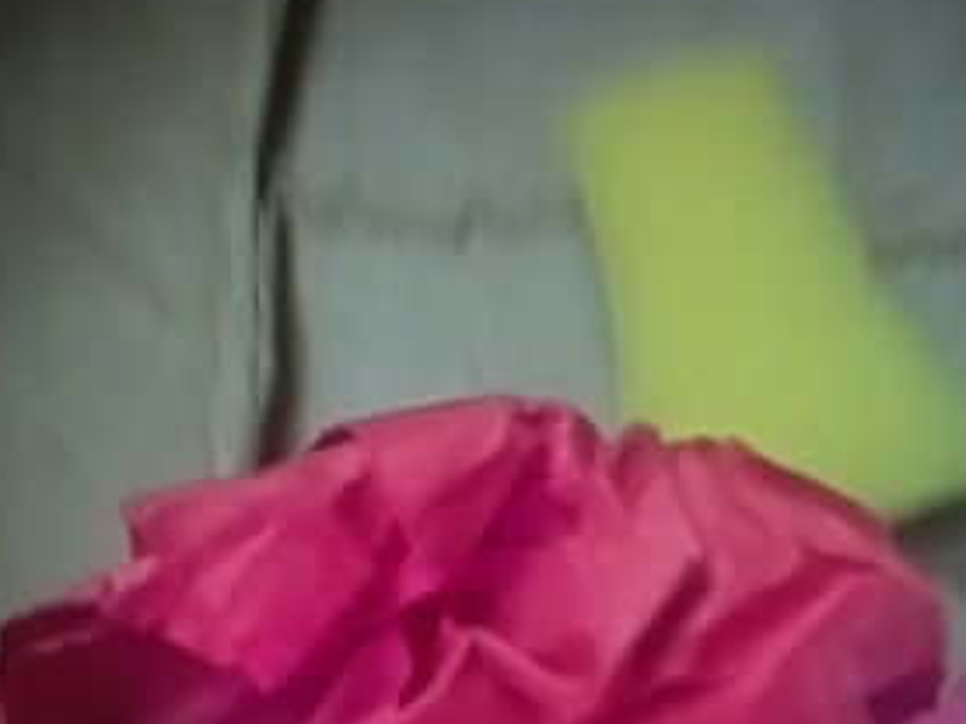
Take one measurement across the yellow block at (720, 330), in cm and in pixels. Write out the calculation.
Physical span ~ 3.0 cm
Opposite edges: (620, 395), (865, 238)
Span in pixels = sqrt((865 - 620)**2 + (395 - 238)**2) = 291 px
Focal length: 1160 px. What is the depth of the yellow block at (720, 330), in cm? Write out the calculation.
Distance from the camera = focal length * physical span / span in pixels = 1160 * 3.0 / 291 = 12.0 cm
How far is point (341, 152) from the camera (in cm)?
15.1
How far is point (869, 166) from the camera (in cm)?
14.6
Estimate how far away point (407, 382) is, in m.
0.149
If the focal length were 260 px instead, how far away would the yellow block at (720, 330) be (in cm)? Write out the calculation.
Distance from the camera = focal length * physical span / span in pixels = 260 * 3.0 / 291 = 2.7 cm
